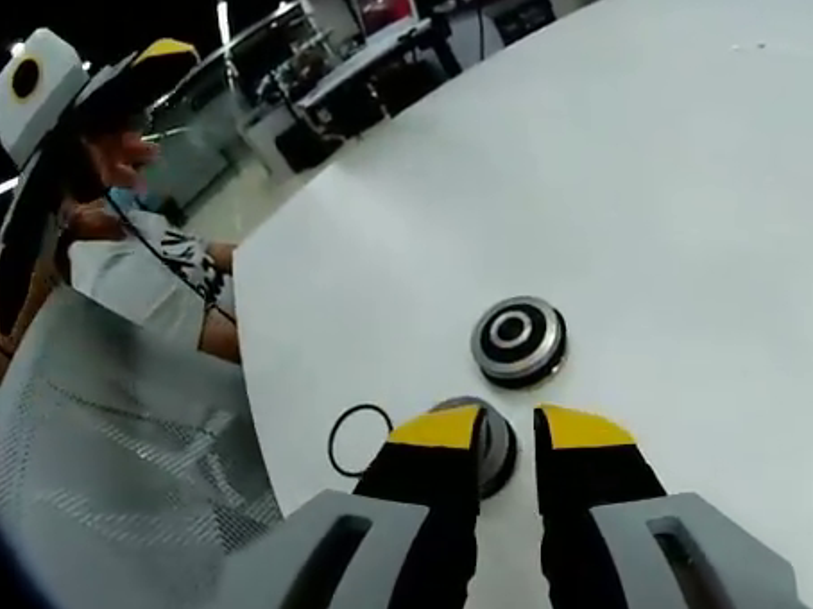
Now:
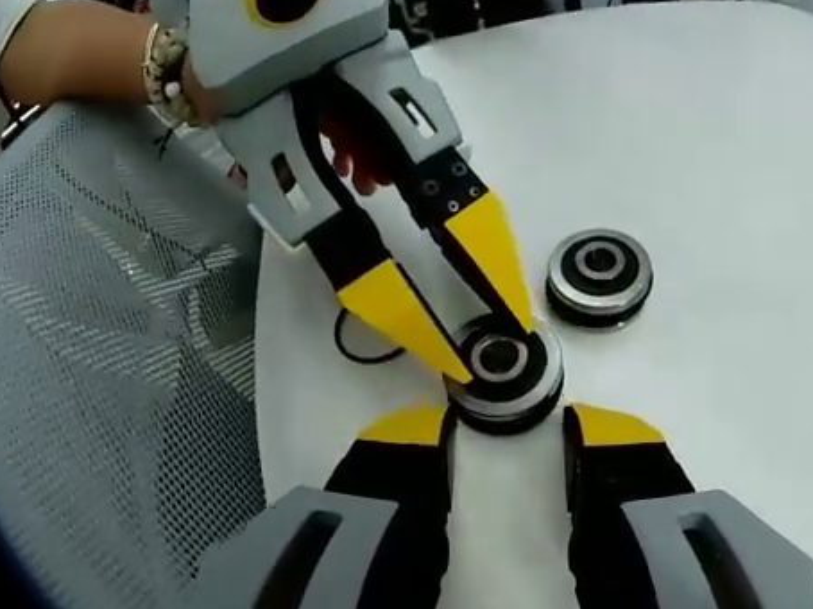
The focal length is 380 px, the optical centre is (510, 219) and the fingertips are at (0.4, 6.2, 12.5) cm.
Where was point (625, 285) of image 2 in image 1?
[539, 341]
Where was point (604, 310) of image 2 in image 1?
[528, 370]
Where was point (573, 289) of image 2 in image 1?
[498, 362]
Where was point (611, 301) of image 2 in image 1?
[532, 360]
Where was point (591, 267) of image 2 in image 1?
[506, 338]
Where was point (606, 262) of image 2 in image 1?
[516, 328]
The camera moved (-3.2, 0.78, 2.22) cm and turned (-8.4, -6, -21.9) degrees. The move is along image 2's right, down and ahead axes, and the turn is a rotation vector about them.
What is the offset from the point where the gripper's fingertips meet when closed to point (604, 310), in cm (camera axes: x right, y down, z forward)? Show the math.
Same point in image 1: (528, 370)
Lens distortion: too large to triangulate
Depth by eye ≈ 13.4 cm
Right of the camera ≈ 3.5 cm
Down from the camera ≈ 3.3 cm
Offset = (right, down, depth) - fingertips = (3.5, 3.3, 13.4) - (0.4, 6.2, 12.5) = (3.1, -2.9, 0.9) cm
If I closed now, would that point be between the fingertips? no
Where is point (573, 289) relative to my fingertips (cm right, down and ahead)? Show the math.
Same point in image 1: (498, 362)
Lens distortion: too large to triangulate
Depth by eye ≈ 14.1 cm
Right of the camera = (x - centre x) × depth / focal length = (573 - 510) × 14.1 / 380 = 2.3 cm
Down from the camera = (y - centre y) × depth / focal length = (289 - 219) × 14.1 / 380 = 2.6 cm
Offset = (right, down, depth) - fingertips = (2.3, 2.6, 14.1) - (0.4, 6.2, 12.5) = (1.9, -3.6, 1.6) cm
If I closed now, would that point be between the fingertips? no
